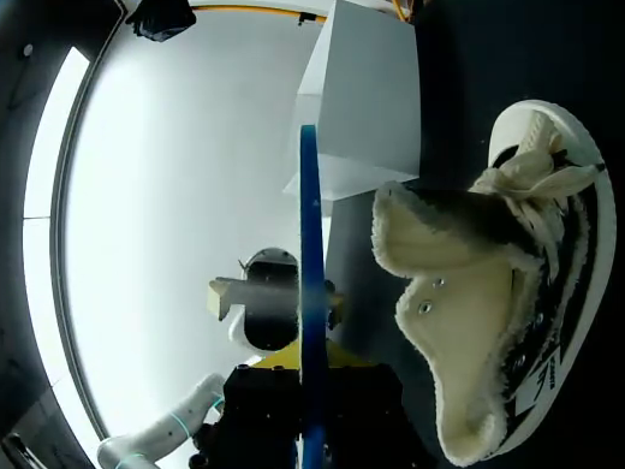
- Determine whether the spot at pixel column 357, row 330 or the spot at pixel column 208, row 150 is closer to the camera.
[A] the spot at pixel column 208, row 150
[B] the spot at pixel column 357, row 330
- B
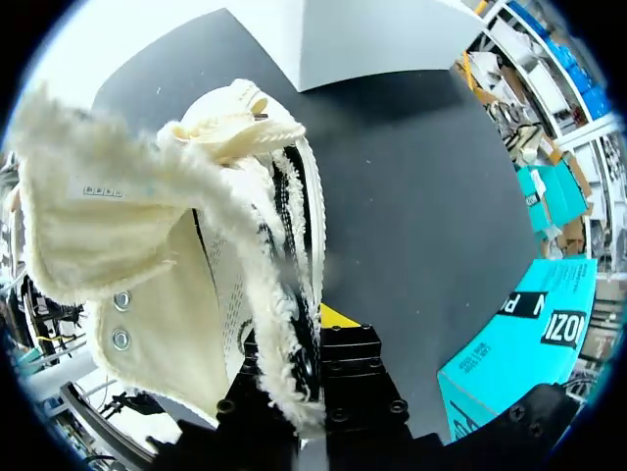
- Determine whether the spot at pixel column 209, row 353 or the spot at pixel column 466, row 228 is closer to the camera.
[A] the spot at pixel column 209, row 353
[B] the spot at pixel column 466, row 228
- A
